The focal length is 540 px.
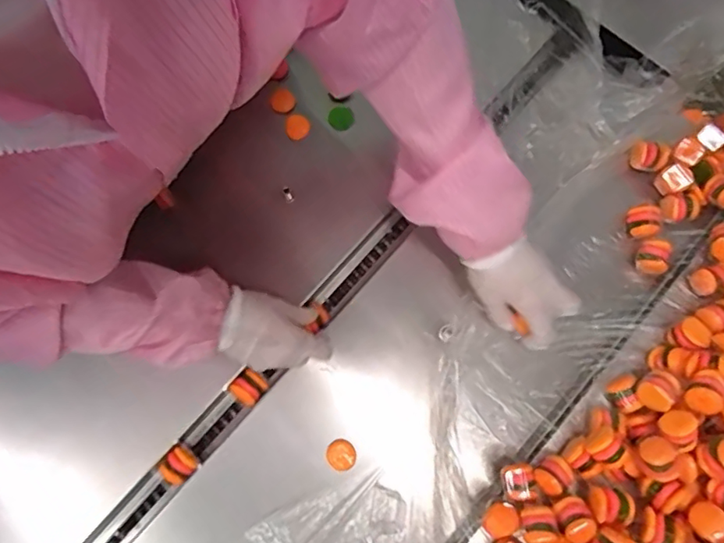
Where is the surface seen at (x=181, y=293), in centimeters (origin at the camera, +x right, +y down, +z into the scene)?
(-15.0, 1.8, 44.6)

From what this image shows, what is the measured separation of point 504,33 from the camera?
0.62 metres

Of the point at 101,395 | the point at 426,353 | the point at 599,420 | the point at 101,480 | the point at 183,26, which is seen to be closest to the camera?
the point at 183,26

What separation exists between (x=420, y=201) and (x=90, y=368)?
2.993ft

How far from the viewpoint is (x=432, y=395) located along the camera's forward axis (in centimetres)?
54.2

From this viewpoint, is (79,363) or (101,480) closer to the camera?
(101,480)

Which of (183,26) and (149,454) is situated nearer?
(183,26)

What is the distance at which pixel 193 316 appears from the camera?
447mm

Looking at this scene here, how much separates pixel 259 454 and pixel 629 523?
340 mm

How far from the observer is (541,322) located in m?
0.48

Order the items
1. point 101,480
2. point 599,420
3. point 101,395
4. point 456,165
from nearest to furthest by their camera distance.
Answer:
point 456,165 < point 599,420 < point 101,480 < point 101,395

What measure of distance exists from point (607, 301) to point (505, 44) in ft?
1.03

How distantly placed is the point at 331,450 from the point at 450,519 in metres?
0.13

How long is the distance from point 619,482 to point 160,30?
505 mm

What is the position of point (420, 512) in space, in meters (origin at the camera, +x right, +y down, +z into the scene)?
(0.076, 0.309, 0.689)

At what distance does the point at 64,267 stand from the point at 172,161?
0.09 meters

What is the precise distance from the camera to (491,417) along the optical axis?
1.783 ft

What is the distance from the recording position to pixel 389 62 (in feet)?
1.27

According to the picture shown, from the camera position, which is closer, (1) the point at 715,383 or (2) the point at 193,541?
(1) the point at 715,383

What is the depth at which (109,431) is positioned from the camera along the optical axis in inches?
40.76

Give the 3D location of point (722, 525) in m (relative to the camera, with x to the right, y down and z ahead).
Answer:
(0.296, 0.209, 0.440)

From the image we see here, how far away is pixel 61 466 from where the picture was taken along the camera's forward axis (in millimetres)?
935

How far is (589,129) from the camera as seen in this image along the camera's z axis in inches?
22.99
